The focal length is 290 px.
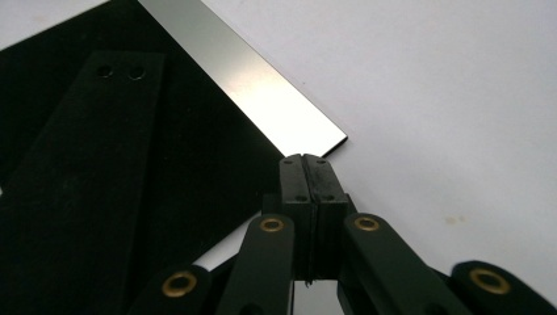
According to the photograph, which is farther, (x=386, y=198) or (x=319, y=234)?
(x=386, y=198)

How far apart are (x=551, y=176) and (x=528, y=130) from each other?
0.080 ft

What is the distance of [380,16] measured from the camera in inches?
6.78

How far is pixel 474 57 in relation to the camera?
16.0 cm

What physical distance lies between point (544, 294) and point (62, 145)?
20.5cm

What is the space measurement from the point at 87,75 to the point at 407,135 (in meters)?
0.161

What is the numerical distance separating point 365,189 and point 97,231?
0.109m

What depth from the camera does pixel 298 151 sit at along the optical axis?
0.131 m

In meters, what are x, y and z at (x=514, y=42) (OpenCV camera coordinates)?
(0.137, -0.067, 0.164)

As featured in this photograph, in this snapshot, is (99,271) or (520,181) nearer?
(99,271)

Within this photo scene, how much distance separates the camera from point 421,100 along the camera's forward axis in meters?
0.146

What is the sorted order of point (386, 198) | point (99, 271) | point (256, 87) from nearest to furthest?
1. point (99, 271)
2. point (386, 198)
3. point (256, 87)

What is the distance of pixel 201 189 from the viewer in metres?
0.122

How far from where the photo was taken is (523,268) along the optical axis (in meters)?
0.113

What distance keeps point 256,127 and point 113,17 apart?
11.5cm

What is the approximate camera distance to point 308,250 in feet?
0.253

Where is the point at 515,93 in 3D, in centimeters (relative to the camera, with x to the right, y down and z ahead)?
(12.5, -3.4, 14.9)

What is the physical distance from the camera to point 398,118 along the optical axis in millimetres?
141

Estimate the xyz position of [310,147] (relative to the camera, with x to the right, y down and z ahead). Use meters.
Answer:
(0.015, -0.005, 0.133)

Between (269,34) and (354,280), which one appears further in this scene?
(269,34)

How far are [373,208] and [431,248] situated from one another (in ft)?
0.090

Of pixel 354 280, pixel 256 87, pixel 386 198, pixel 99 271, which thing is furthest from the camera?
pixel 256 87

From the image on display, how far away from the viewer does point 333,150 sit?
0.133 metres
